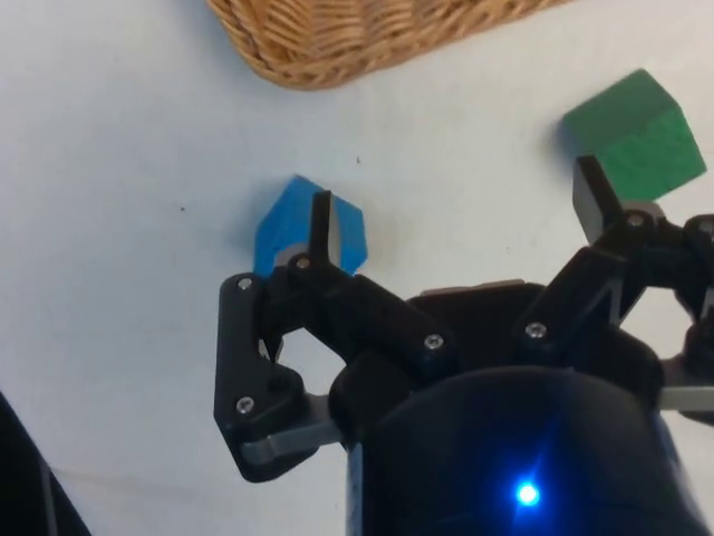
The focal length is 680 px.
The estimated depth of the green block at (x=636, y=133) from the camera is 0.35 m.
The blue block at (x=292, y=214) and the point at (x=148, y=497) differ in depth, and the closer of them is the blue block at (x=292, y=214).
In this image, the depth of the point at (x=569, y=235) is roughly 0.45 m.
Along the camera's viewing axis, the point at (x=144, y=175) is 0.41 m out.
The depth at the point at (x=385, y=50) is 0.31 m.
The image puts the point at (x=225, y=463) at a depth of 0.59 m.
